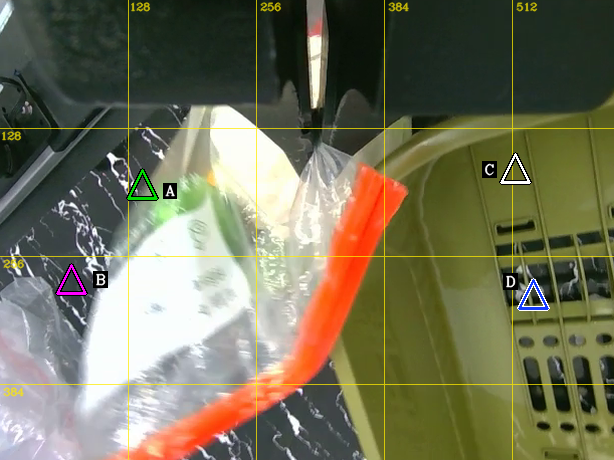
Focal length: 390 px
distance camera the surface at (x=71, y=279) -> Around 508 millimeters
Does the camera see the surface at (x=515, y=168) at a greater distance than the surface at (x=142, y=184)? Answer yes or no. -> No
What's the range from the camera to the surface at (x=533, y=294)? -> Around 269 millimeters
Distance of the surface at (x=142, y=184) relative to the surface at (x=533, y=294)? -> Around 363 millimeters
